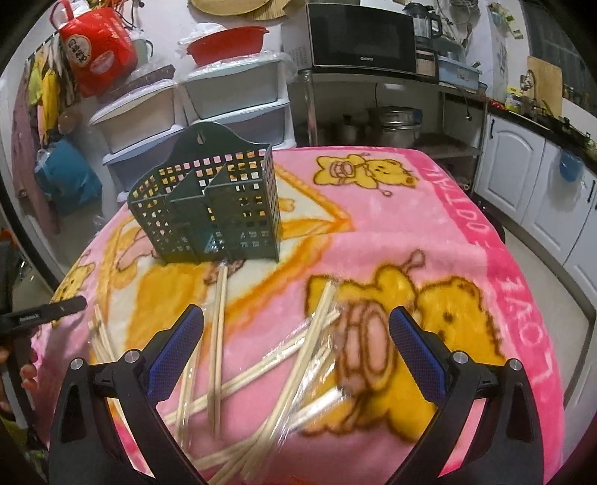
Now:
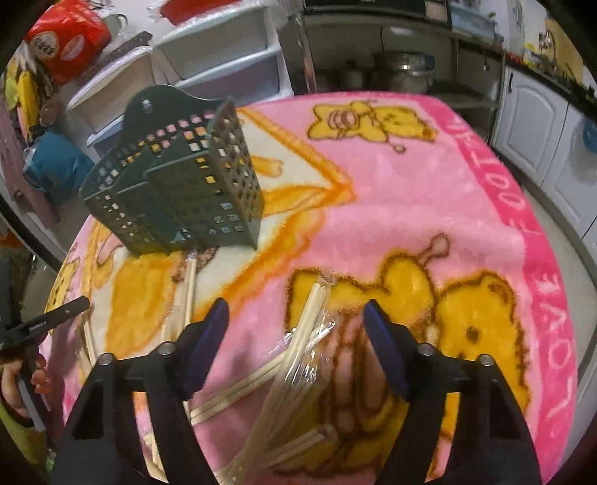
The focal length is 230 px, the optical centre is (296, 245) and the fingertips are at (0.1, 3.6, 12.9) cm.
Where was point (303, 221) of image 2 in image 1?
[315, 242]
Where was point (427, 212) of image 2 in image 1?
[408, 236]
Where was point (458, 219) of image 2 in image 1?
[431, 240]
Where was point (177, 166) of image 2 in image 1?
[232, 187]
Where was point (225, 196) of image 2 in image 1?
[266, 216]
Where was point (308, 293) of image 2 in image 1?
[322, 290]
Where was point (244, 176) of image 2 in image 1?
[275, 205]
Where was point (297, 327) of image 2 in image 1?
[315, 313]
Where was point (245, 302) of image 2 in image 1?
[271, 298]
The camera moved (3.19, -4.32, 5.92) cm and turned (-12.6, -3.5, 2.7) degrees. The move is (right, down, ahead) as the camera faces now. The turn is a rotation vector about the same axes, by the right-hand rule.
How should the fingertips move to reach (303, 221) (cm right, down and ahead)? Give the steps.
Match in image 1: (315, 242)
Lens distortion: small
With the camera's turn undone = (315, 242) rotated by (12.6, 3.5, -2.7) degrees = (329, 189)
Disparity in y = 189 - 221 = -32 px
Pixels from centre = 189 - 245 = -56 px
Depth = (focal length * move down - pixels from centre * move ahead) / disparity = (230 * (-4.32) - (-56) * 5.92) / (-32) = (-993.6 - (-331.52)) / (-32) = -662.08 / (-32) = 20.7 cm
Right of the camera = (x - centre x) * depth / focal length = (303 - 296) * 20.7 / 230 = 0.6 cm
Down from the camera = (y - centre y) * depth / focal length = (221 - 245) * 20.7 / 230 = -2.2 cm
From the fingertips = (right, down, depth) - fingertips = (0.6, -2.2, 20.7) - (0.1, 3.6, 12.9) = (0.5, -5.8, 7.8) cm
Is that point where the fingertips would close? no
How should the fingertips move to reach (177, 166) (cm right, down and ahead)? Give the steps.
Match in image 1: (232, 187)
Lens distortion: too large to triangulate
Estimated depth ~ 13.7 cm
Right of the camera ~ -8.2 cm
Down from the camera ~ -5.5 cm
From the fingertips = (right, down, depth) - fingertips = (-8.2, -5.5, 13.7) - (0.1, 3.6, 12.9) = (-8.3, -9.1, 0.8) cm
Is that point where the fingertips would close? no
